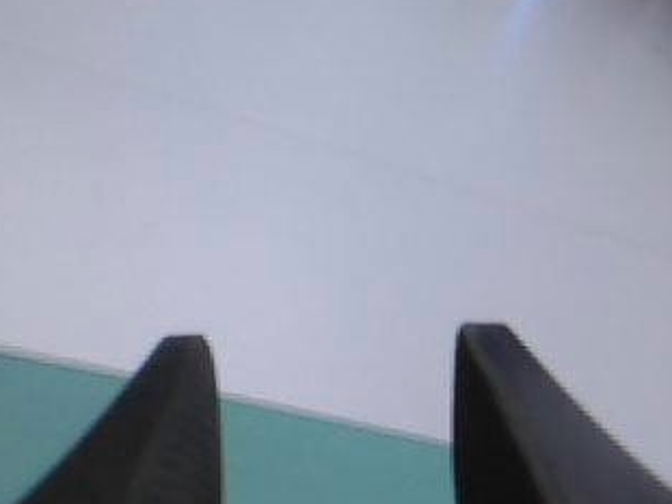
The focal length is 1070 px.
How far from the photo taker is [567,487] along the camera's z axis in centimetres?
8.5

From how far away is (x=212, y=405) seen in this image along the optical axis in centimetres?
11.3

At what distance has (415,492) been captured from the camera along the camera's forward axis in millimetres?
683

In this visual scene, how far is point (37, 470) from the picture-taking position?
0.557 m

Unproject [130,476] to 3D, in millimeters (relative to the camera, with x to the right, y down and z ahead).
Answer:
(-16, 18, 88)

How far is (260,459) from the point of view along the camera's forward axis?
0.636 m

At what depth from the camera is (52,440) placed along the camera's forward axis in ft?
1.885

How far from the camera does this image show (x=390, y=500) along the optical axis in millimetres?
665

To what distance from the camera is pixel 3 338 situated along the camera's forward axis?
157.5 cm

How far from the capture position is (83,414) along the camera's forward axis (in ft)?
1.957
